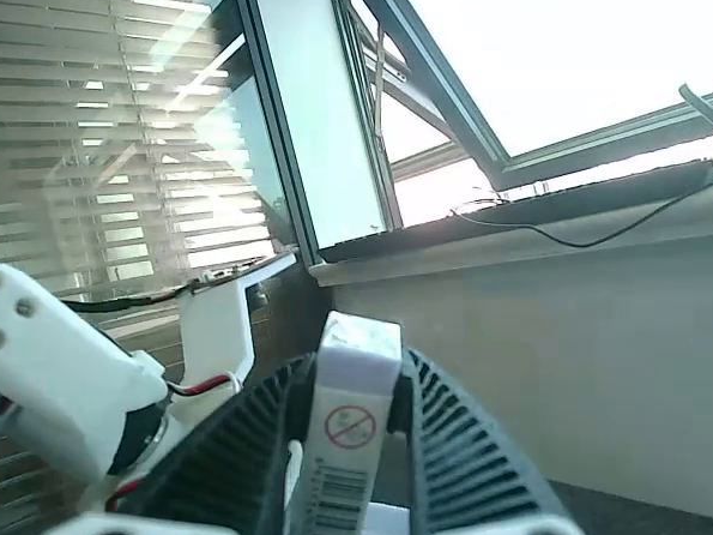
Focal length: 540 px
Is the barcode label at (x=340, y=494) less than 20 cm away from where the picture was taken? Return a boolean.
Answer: True
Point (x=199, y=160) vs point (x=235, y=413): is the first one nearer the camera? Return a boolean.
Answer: False
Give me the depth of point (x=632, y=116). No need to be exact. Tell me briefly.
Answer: 78 cm.
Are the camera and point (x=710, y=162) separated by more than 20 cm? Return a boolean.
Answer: True
